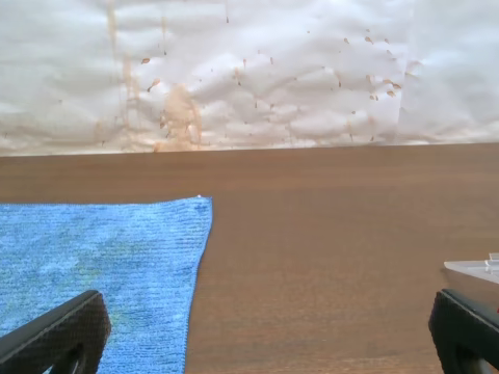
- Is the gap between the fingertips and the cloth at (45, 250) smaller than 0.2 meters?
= no
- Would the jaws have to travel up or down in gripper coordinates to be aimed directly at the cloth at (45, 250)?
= down
